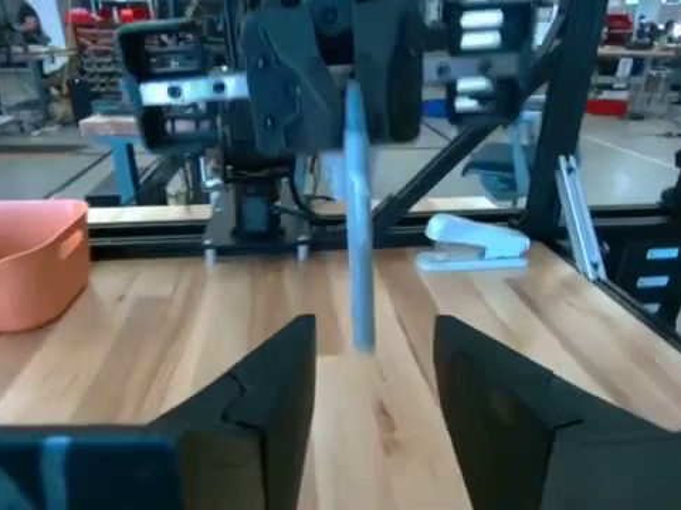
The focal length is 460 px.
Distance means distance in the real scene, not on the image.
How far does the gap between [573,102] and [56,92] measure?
17.018 ft

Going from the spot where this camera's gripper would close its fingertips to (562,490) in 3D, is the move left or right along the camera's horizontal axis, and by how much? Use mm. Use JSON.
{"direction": "right", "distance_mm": 18}

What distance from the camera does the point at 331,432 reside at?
310 mm

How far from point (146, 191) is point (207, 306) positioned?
139.2 centimetres

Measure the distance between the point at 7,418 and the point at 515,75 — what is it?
1.247ft

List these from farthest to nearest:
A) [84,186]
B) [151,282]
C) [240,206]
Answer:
[84,186]
[240,206]
[151,282]

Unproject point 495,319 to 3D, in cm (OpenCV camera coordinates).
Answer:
(14.7, 6.1, 43.5)

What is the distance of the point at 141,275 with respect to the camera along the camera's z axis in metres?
0.51

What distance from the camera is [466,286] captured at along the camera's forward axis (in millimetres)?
488

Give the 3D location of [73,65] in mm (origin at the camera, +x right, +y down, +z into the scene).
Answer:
(-2569, -1819, 4388)

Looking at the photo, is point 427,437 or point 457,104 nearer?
point 457,104

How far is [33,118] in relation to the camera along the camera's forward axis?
4440 mm

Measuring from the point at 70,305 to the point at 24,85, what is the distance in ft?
16.68

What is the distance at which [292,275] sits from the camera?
50.9cm

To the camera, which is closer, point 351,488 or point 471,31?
point 471,31

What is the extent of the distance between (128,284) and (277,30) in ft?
1.28

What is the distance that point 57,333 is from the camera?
0.41 meters

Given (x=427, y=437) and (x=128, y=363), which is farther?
(x=128, y=363)

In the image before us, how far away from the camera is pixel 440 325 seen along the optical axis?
0.10 meters

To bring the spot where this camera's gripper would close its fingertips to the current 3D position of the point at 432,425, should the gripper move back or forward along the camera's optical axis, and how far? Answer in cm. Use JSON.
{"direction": "forward", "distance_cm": 20.6}

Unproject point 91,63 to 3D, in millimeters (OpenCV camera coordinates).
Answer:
(-2420, -1868, 4443)

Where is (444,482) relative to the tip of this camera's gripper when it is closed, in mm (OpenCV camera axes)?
(53, 117, 165)

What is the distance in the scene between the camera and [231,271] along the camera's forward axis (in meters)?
0.52

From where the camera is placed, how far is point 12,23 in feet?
13.57

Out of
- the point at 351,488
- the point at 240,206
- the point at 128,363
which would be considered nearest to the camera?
the point at 351,488

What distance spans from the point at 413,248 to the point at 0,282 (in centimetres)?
42.2

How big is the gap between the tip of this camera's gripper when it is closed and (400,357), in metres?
0.28
